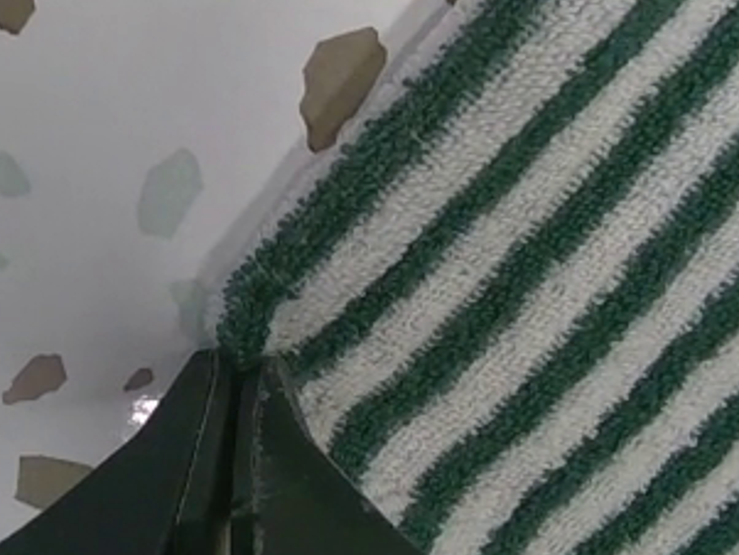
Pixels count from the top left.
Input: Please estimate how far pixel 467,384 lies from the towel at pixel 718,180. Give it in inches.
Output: 2.1 inches
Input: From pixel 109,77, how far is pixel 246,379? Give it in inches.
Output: 1.8 inches
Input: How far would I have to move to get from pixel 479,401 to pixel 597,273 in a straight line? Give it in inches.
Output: 1.1 inches
